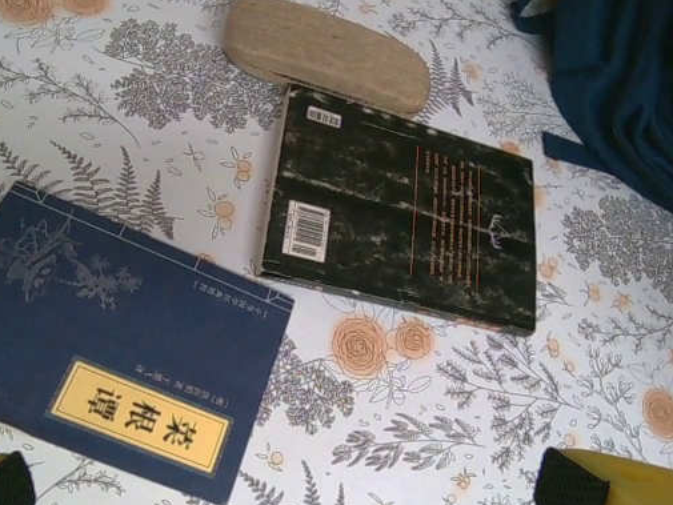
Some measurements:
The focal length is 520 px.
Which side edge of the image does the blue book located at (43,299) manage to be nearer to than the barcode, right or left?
Left.
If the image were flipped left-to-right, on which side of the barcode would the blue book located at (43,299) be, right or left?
Right.
